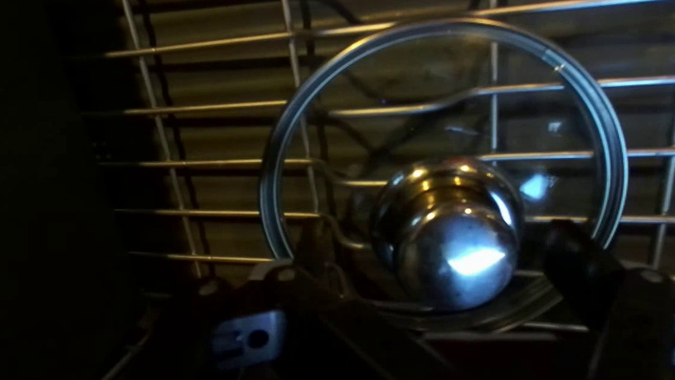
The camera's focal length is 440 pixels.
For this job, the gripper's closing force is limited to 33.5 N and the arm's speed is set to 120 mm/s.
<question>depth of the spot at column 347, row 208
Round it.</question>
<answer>~25 cm</answer>
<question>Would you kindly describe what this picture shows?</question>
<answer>A dimly lit view shows a clear glass lid with a metal rim and a shiny metal knob on a wire rack, with dark gripper parts at the bottom of the view.</answer>
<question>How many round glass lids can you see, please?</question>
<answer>One glass lid.</answer>
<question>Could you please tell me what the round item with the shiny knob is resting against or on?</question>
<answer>It is on a rack made of metal wires.</answer>
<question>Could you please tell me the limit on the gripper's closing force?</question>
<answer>The gripper's closing force is limited to 33.5 N.</answer>
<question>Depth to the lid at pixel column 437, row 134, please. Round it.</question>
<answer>~22 cm</answer>
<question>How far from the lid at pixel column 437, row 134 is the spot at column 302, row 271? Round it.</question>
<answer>~13 cm</answer>
